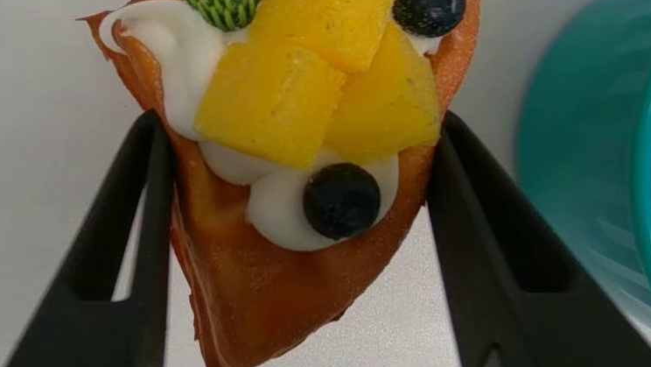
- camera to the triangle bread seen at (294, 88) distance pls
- roughly 9.7 centimeters
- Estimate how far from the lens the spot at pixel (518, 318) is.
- roughly 8.6 centimeters
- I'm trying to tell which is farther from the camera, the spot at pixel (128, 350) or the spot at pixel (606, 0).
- the spot at pixel (606, 0)
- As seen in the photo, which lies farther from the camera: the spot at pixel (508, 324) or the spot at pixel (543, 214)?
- the spot at pixel (543, 214)
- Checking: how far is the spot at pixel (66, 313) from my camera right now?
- roughly 7.9 centimeters
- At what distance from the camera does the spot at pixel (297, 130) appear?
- roughly 9.9 centimeters
